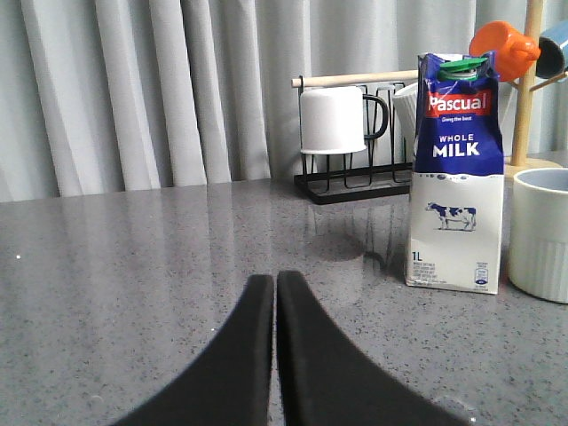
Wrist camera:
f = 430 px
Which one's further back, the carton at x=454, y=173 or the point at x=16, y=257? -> The point at x=16, y=257 is farther.
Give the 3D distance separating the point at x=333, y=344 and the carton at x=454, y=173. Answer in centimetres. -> They're about 30.8 cm apart.
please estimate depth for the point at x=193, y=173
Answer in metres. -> Close to 0.774 m.
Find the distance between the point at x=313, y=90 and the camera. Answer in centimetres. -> 60.7 cm.
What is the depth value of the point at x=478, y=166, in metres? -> 0.351 m or so.
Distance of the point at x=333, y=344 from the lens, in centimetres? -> Looks like 7.8 cm.
